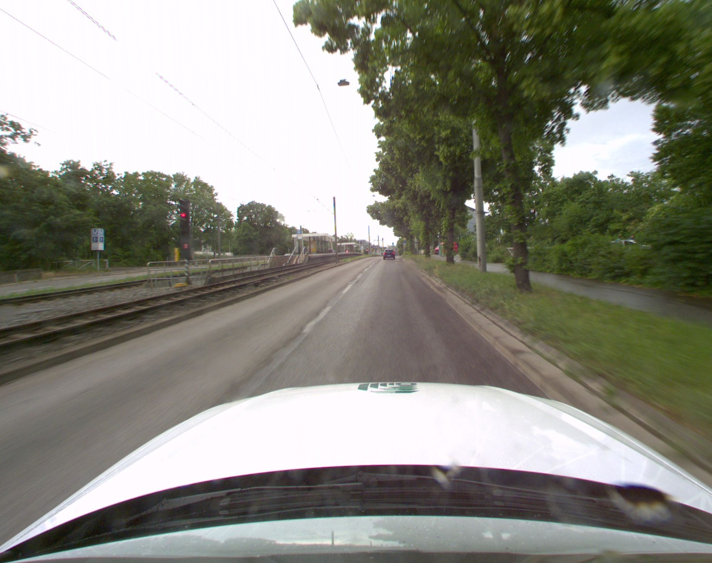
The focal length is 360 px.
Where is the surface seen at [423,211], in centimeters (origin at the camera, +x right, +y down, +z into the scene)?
(568, -570, 2894)

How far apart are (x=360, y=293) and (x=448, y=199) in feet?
28.1

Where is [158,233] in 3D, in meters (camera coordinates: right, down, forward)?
(-30.20, -7.49, 57.69)

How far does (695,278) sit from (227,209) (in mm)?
67701

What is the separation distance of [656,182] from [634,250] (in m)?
30.0

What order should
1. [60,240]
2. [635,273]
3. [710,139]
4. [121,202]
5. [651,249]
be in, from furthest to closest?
1. [121,202]
2. [60,240]
3. [710,139]
4. [635,273]
5. [651,249]

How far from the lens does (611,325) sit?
5.26m

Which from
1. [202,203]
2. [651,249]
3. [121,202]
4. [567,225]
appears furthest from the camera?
[202,203]

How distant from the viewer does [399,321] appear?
7748 mm

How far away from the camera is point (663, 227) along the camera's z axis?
27.8 ft

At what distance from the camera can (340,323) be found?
7766mm

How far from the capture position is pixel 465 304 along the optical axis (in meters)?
8.60

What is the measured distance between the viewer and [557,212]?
1643 inches

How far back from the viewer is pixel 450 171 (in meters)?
17.3

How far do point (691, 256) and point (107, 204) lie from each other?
57013 millimetres

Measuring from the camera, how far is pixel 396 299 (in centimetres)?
1082

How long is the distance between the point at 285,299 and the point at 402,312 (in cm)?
465

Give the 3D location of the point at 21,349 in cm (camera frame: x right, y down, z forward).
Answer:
(-511, 100, 609)

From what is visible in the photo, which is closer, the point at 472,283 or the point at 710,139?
the point at 472,283

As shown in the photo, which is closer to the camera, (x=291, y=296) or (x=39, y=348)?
(x=39, y=348)

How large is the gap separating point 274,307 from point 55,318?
5.13m

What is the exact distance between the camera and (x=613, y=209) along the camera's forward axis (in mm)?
32436

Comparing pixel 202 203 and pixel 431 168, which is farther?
pixel 202 203
